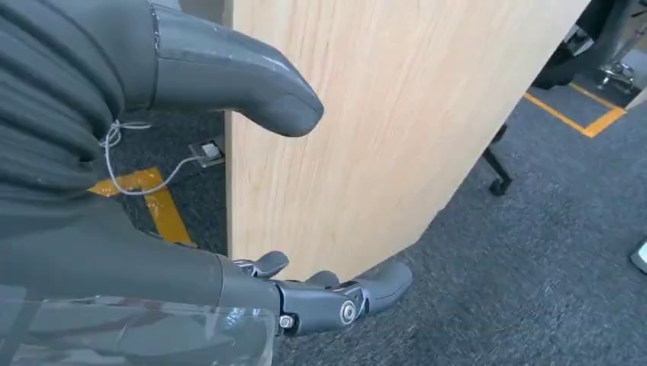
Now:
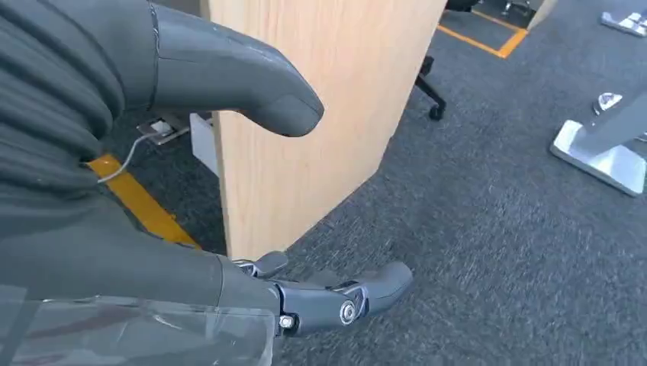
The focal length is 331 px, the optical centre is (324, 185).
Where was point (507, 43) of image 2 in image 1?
[598, 121]
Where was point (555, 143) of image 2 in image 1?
[640, 252]
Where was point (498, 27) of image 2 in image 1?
[590, 102]
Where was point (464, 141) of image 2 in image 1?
[524, 226]
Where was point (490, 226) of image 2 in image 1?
[538, 338]
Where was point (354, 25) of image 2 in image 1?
[412, 107]
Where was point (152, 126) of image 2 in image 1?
[203, 148]
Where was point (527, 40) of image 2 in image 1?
[623, 121]
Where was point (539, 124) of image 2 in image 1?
[621, 223]
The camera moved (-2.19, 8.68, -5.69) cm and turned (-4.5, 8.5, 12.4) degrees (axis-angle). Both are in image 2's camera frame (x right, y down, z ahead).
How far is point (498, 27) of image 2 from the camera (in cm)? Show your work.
Same point in image 1: (590, 102)
Lens distortion: small
Without the rotation = (590, 102) rotated by (4.5, -8.5, -12.4) degrees = (499, 36)
Parallax in y = 36 − 27 = 9 px, too small to triangulate
Estimated depth ≈ 224.0 cm
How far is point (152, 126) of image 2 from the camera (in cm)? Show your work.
Same point in image 1: (203, 148)
Lens distortion: small
Without the rotation = (203, 148) rotated by (4.5, -8.5, -12.4) degrees = (134, 153)
Parallax in y = 153 − 126 = 27 px
Pixels from centre = 153 − 185 = -32 px
Depth = (focal length × move down − pixels from centre × move ahead) ÷ parallax = (331 × 8.68 − (-32) × (-5.69)) ÷ 27 = (2873.08 − 182.08) ÷ 27 = 2691 ÷ 27 = 99.7 cm
